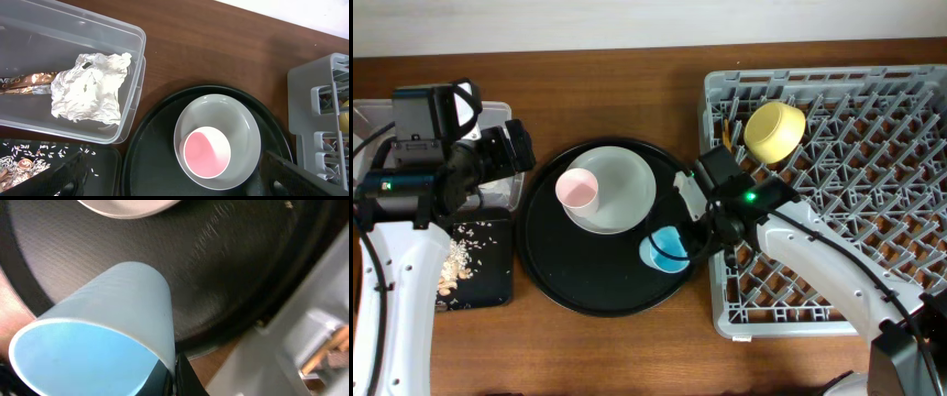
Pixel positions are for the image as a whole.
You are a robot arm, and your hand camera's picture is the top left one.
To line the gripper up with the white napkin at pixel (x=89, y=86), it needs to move 14 cm left.
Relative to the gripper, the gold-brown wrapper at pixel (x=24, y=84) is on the left.
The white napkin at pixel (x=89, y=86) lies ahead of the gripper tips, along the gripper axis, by 20 cm.
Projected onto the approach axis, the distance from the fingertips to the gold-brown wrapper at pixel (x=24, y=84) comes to 20 cm.
